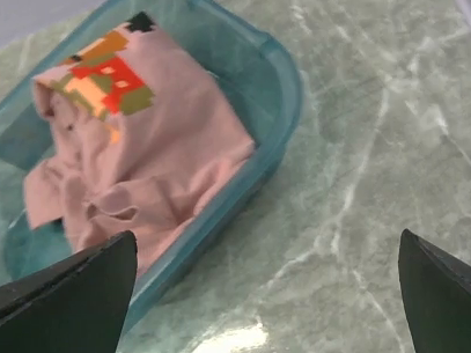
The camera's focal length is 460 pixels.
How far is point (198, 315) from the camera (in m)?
0.397
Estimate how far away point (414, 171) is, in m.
0.393
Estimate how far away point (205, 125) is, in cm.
41.7
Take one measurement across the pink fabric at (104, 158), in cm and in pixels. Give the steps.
Actual span ≈ 21.0 cm
Edges: (47, 222), (193, 61)
Span in the image = √((193 − 47)² + (222 − 61)²) = 217 px
